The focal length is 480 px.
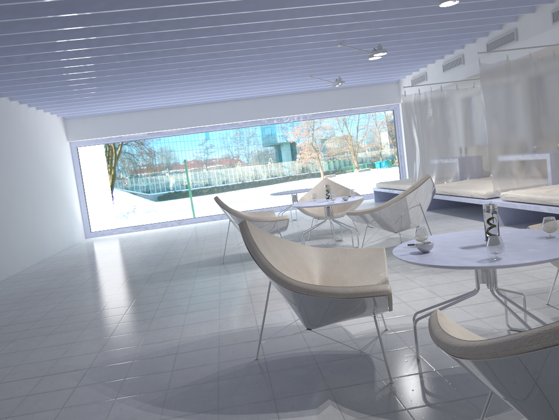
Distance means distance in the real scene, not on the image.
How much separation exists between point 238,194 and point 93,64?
6.53 metres

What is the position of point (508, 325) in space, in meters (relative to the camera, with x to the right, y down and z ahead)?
(1.22, 0.61, 2.58)

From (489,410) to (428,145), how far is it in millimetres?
6368

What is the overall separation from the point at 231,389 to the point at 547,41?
18.5 ft

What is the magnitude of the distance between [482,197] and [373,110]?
5217 millimetres

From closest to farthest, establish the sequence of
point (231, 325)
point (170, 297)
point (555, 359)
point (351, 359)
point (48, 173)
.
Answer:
point (555, 359), point (351, 359), point (231, 325), point (170, 297), point (48, 173)

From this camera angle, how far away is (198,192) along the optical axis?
39.0 ft

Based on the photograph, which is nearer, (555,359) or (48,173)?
(555,359)

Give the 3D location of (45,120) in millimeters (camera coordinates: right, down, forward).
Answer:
(-4174, -1602, 8639)

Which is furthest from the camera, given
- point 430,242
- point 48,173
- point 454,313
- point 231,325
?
point 48,173

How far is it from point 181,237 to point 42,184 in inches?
96.8

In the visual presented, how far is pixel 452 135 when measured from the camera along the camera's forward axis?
7.74 metres

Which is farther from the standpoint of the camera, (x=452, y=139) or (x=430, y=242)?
(x=452, y=139)

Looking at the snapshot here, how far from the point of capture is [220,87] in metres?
8.61

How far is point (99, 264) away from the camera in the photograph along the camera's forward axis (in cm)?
644

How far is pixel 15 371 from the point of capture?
290cm

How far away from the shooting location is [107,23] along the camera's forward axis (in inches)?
171

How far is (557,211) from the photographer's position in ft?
14.7

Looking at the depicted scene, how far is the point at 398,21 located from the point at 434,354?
14.7ft

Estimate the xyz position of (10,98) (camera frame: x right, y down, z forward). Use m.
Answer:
(-4.03, -1.66, 7.24)

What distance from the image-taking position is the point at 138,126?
9.88 meters

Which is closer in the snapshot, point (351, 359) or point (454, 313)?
point (351, 359)

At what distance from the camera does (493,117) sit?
5.49 meters
